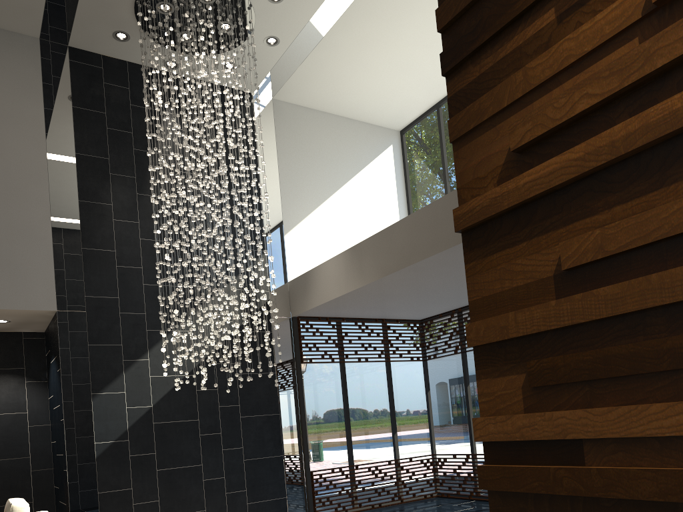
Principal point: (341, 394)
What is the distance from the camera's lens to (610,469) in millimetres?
891

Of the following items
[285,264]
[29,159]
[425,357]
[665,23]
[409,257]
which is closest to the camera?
[665,23]

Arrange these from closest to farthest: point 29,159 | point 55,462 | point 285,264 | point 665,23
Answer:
point 665,23
point 29,159
point 55,462
point 285,264

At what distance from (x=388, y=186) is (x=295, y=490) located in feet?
16.4

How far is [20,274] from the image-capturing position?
6.21m

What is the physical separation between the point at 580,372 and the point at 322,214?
312 inches

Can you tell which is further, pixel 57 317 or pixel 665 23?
pixel 57 317

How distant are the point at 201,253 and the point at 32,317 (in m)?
2.06

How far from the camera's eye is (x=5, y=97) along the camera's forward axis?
6.29 meters

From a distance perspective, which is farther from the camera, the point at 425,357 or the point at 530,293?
the point at 425,357

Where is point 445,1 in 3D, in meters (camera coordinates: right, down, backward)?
(0.21, -0.79, -1.16)

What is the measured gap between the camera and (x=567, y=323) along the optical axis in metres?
0.95

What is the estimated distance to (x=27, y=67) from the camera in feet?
21.1

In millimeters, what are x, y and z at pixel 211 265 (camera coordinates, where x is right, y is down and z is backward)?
(-1406, -1386, -6201)

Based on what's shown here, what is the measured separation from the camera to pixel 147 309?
22.7ft

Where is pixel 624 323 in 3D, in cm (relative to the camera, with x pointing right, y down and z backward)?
(44, -11, -88)

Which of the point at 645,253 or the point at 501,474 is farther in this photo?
the point at 501,474

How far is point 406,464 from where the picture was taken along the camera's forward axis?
8.81 metres

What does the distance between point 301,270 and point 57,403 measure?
361 cm

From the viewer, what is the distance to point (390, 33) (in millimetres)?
6975

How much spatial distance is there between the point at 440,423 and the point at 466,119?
7.97 metres

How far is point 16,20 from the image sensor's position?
6233mm

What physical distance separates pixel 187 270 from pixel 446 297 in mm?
3328
